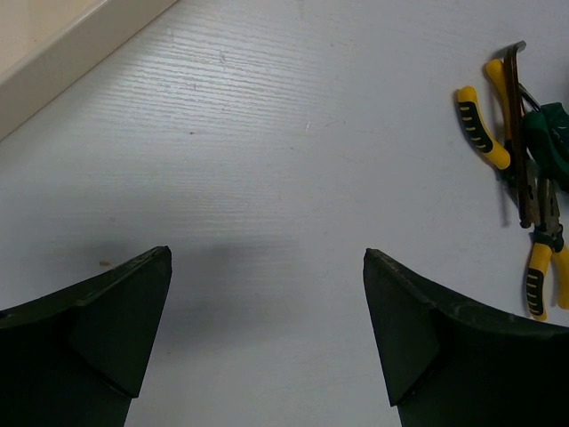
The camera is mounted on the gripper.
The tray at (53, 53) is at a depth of 5.7 inches.
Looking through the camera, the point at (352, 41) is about 9.8 inches away.
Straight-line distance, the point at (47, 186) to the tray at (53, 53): 3.5 inches.
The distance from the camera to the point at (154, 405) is 10.0 inches.
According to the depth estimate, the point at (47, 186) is 8.1 inches from the camera.
